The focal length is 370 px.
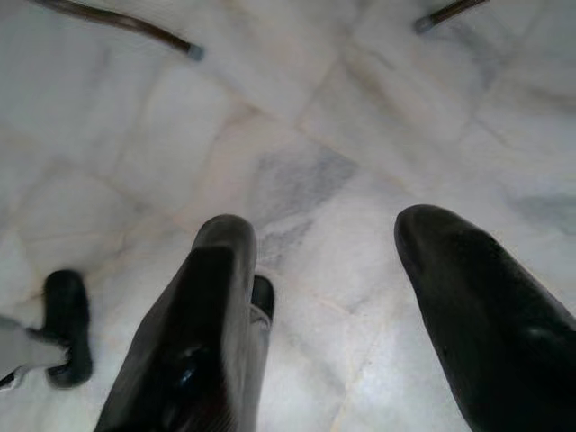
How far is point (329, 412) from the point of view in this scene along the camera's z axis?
0.63 metres

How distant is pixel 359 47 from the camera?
2.325ft

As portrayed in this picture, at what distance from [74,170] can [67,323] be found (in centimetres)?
26.8

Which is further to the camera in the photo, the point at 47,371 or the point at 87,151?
the point at 87,151

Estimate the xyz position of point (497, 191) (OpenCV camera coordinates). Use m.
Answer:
(0.393, -0.032, 0.694)

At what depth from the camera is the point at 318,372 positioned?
0.64 meters

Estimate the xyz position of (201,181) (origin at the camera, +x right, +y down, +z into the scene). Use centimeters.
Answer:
(-16.2, -4.9, 66.5)

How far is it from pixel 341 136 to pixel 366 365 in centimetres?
41.7

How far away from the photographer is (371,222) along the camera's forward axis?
2.196ft

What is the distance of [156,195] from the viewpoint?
659 mm

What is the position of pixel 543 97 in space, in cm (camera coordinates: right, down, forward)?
(52.7, -23.0, 76.3)

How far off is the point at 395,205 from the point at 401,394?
335mm

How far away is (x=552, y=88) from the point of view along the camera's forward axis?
2.535ft

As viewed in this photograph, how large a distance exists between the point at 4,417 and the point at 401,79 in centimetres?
92.8

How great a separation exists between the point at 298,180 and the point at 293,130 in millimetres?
94

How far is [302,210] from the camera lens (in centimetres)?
66.7

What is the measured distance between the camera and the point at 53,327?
23.77 inches

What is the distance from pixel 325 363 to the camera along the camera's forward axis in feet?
2.10

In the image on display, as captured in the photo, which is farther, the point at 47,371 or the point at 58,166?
the point at 58,166
